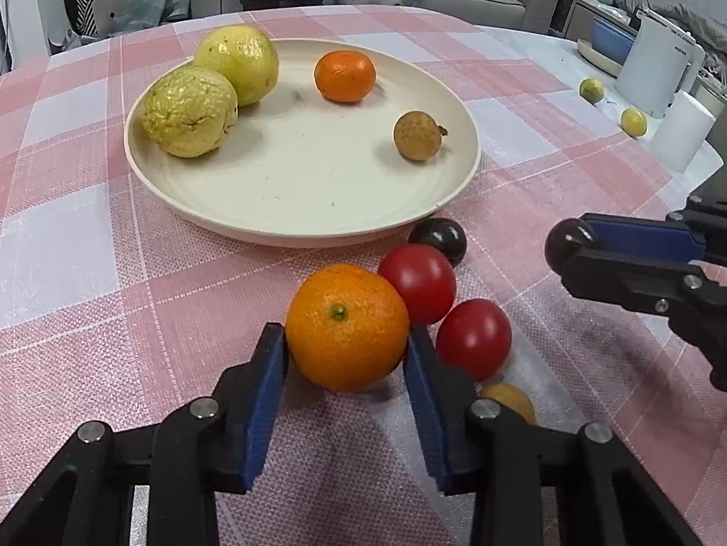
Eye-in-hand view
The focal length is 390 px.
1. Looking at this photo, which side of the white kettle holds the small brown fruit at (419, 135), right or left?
left
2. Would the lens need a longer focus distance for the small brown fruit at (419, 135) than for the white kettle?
no
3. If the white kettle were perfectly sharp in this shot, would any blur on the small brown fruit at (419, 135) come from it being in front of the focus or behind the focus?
in front of the focus
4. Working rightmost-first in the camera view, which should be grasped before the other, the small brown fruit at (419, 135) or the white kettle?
the white kettle
